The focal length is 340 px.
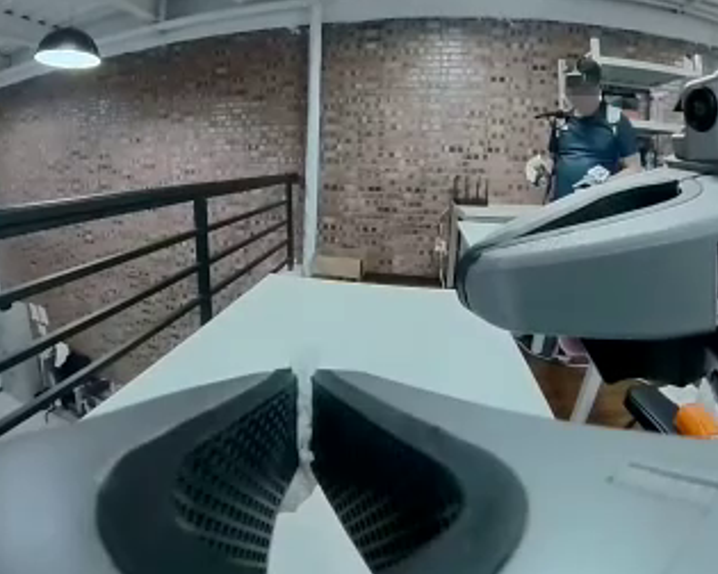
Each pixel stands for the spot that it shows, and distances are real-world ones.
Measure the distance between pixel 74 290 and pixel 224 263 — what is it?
2558 millimetres

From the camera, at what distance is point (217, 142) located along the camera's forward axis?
3090mm

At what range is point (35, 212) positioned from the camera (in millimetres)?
678

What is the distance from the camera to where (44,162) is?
336.2cm

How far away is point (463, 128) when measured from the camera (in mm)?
2872

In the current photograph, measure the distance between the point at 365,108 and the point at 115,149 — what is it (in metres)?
2.996

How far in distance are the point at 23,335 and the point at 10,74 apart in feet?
13.826

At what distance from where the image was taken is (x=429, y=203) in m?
3.112

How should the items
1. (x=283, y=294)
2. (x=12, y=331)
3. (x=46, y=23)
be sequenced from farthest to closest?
(x=12, y=331)
(x=46, y=23)
(x=283, y=294)

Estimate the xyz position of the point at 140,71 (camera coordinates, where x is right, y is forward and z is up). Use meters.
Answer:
(-2.466, 2.892, 2.370)

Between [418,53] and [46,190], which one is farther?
[46,190]

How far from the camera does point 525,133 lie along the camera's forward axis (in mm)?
2835

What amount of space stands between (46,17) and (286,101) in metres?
3.585

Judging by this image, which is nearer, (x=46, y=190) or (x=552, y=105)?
(x=552, y=105)

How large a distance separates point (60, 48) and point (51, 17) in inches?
102.23

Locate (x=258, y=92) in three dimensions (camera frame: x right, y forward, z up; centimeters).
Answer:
(-95.6, 289.5, 188.8)

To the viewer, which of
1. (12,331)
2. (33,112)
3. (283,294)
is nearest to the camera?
(283,294)

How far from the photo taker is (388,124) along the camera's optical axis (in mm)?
2909

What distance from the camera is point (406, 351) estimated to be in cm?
65.3

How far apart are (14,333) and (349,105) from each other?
602.5cm

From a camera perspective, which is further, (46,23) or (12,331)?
(12,331)

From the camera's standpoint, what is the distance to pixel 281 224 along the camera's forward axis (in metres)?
3.003

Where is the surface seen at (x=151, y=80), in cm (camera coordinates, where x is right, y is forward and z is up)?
(-229.2, 292.1, 223.0)
